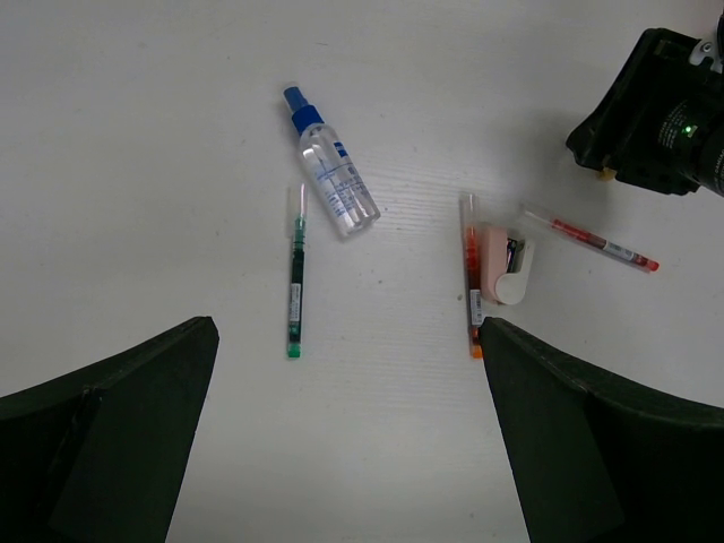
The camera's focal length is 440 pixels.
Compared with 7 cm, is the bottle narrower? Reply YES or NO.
YES
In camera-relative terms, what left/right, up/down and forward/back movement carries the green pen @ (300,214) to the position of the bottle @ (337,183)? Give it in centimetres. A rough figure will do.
3 cm to the right, 2 cm up, 1 cm back
